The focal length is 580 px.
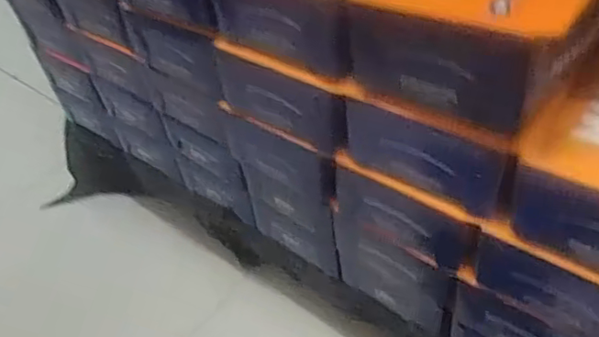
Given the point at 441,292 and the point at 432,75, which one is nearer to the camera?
the point at 432,75

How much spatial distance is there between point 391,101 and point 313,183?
145mm

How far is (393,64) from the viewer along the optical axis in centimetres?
33.1

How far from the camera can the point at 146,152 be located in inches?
27.91

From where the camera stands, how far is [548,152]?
12.25 inches

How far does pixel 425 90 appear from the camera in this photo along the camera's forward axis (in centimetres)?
32.7

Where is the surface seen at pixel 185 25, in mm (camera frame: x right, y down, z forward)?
(-89, -114, 462)

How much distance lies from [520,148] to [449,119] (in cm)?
4.2

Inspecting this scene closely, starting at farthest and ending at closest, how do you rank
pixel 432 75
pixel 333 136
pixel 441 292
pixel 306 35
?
pixel 441 292 → pixel 333 136 → pixel 306 35 → pixel 432 75

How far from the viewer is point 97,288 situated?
3.329 feet

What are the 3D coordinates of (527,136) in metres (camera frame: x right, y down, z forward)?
(0.129, -0.018, 0.318)

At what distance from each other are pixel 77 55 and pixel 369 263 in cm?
39.6

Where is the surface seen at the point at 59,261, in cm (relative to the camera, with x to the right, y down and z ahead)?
(-40.1, 15.4, 100.6)

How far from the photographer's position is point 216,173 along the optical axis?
61.2cm

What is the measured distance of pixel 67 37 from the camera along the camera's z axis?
2.090 feet

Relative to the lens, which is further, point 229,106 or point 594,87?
point 229,106

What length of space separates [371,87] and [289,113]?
0.089m

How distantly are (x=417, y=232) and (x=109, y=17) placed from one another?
0.343 metres

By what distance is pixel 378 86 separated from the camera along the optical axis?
13.77 inches

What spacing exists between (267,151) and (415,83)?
0.194 meters

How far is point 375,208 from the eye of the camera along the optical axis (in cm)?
43.3

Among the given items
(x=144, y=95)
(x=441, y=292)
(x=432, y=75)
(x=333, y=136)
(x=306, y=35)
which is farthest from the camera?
(x=144, y=95)

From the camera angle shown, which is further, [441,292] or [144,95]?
[144,95]
